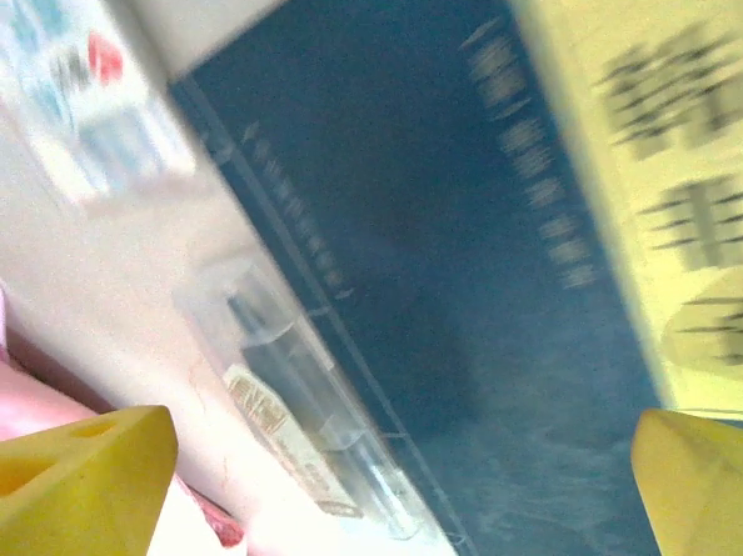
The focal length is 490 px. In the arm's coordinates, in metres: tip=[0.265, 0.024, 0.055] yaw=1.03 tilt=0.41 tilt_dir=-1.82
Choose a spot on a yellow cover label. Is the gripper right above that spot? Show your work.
Yellow cover label: at (676, 169)
Going straight down, the gripper lands at: (455, 330)
Offset right in the image ≈ 0.034 m
Offset up in the image ≈ 0.051 m
Image right, in the arm's axes = (cos(yaw), sin(yaw)) = (cos(1.03), sin(1.03)) = (0.515, 0.857)
Image up, in the arm's axes = (-sin(yaw), cos(yaw)) = (-0.857, 0.515)
Move = offset right × image right + offset up × image up = 0.034 × (0.515, 0.857) + 0.051 × (-0.857, 0.515) = (-0.026, 0.055) m
New position = tip + move = (0.265, 0.024) + (-0.026, 0.055) = (0.239, 0.079) m
Length of the move = √((-0.026)² + 0.055²) = 0.061 m
Lined up (within 0.02 m)? 0.061 ≥ 0.02, so no
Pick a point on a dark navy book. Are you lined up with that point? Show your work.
Dark navy book: at (413, 206)
Going straight down, the gripper lands at: (455, 330)
Offset right in the image ≈ -0.012 m
Offset up in the image ≈ 0.031 m
Image right, in the arm's axes = (cos(yaw), sin(yaw)) = (cos(1.03), sin(1.03)) = (0.515, 0.857)
Image up, in the arm's axes = (-sin(yaw), cos(yaw)) = (-0.857, 0.515)
Move = offset right × image right + offset up × image up = -0.012 × (0.515, 0.857) + 0.031 × (-0.857, 0.515) = (-0.033, 0.006) m
New position = tip + move = (0.265, 0.024) + (-0.033, 0.006) = (0.232, 0.030) m
Length of the move = √((-0.033)² + 0.006²) = 0.034 m
Lined up (within 0.02 m)? 0.034 ≥ 0.02, so no
